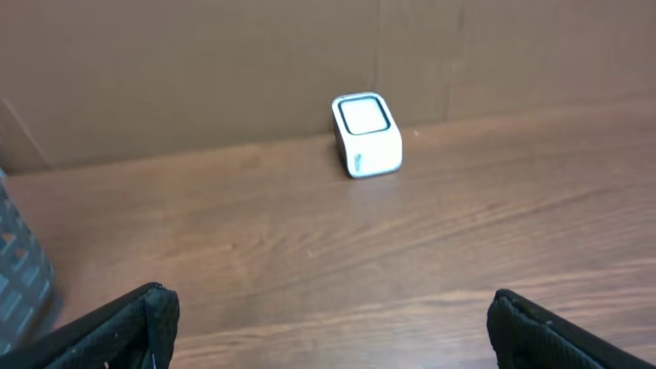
The grey basket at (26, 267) is located 0.381 meters from the end effector's fingertips.
